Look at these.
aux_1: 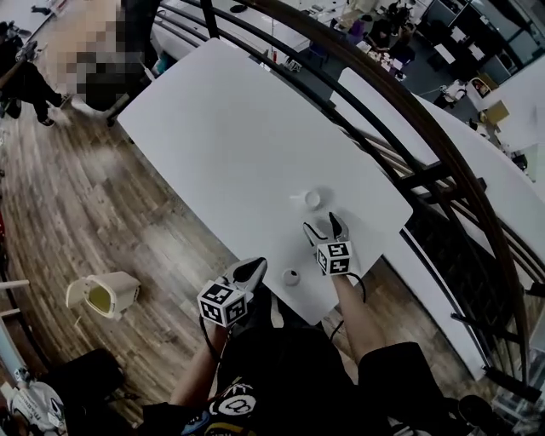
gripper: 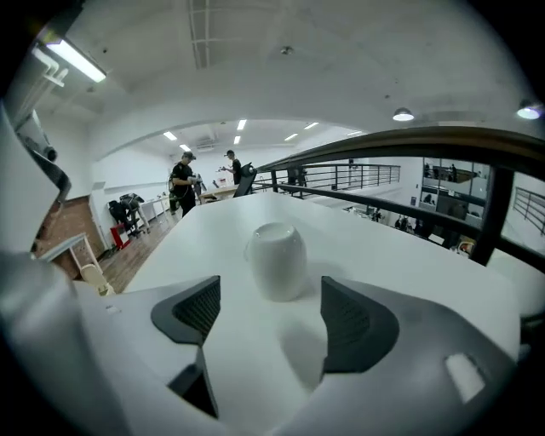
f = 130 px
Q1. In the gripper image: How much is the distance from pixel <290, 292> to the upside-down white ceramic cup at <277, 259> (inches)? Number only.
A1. 2.1

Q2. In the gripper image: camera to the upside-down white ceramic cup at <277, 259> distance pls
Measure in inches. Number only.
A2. 4.9

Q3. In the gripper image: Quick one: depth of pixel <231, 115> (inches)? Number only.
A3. 83.3

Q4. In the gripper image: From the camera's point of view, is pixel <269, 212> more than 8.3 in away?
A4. Yes

